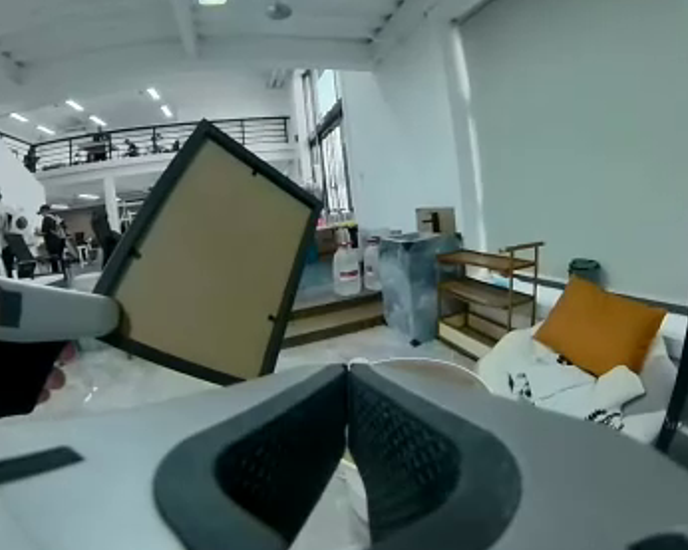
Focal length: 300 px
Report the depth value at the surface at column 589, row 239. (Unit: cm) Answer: 143 cm
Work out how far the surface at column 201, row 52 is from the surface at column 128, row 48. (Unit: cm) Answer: 72 cm
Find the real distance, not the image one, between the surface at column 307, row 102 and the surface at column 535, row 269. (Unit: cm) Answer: 545 cm
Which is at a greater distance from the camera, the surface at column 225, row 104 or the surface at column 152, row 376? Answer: the surface at column 225, row 104
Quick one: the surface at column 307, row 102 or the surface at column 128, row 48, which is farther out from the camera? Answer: the surface at column 307, row 102
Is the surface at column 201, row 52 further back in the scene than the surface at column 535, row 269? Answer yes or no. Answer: yes
